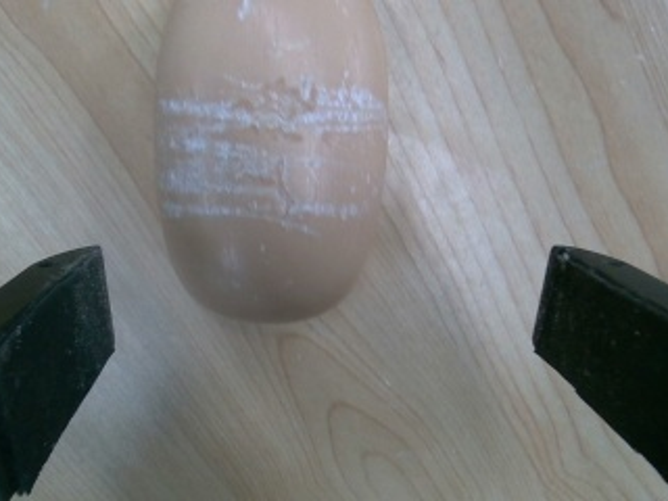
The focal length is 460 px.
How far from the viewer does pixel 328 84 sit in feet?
0.33

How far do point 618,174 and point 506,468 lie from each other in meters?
0.10

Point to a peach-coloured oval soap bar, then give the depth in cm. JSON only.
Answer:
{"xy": [272, 157], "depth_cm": 10.1}

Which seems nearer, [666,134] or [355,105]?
[355,105]

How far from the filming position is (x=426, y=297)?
0.468 feet

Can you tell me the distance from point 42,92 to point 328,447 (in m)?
0.14

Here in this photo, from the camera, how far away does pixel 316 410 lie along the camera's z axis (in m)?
0.15

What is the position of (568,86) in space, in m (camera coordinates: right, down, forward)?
(0.065, -0.046, 0.132)

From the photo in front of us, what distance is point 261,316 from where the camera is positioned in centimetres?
11.8

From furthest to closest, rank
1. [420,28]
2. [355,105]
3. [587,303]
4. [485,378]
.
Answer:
[485,378] → [420,28] → [355,105] → [587,303]

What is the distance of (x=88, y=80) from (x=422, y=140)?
0.09 metres

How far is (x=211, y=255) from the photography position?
0.11 metres

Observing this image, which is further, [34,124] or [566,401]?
[566,401]

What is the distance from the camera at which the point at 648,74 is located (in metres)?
0.13

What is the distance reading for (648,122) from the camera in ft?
0.45

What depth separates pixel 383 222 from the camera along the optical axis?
13.5cm

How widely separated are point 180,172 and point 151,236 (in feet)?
0.11

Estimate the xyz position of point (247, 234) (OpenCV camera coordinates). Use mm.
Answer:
(-20, -4, 104)
